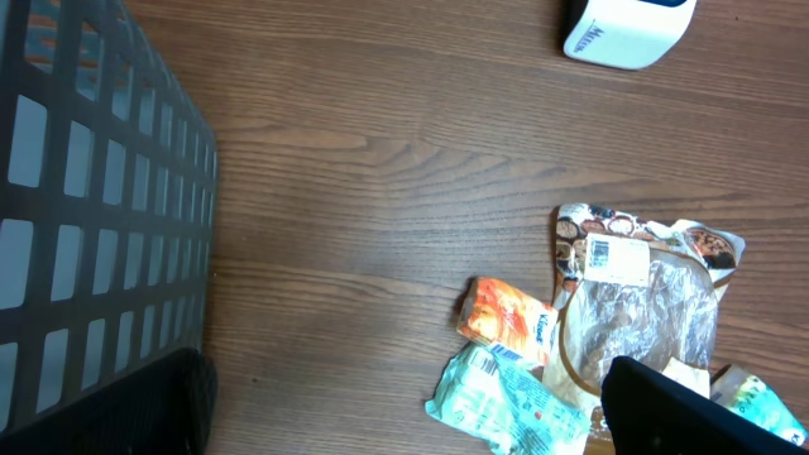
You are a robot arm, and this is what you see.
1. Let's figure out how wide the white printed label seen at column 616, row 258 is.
Best guess: 5.0 cm.
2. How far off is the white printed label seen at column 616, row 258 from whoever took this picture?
I'd say 34.2 cm.
